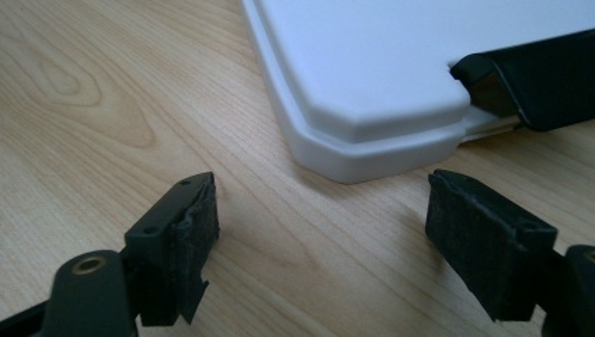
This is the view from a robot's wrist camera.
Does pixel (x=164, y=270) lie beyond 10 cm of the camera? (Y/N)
N
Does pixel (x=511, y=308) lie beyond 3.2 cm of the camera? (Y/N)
Y
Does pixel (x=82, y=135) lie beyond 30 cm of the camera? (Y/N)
N
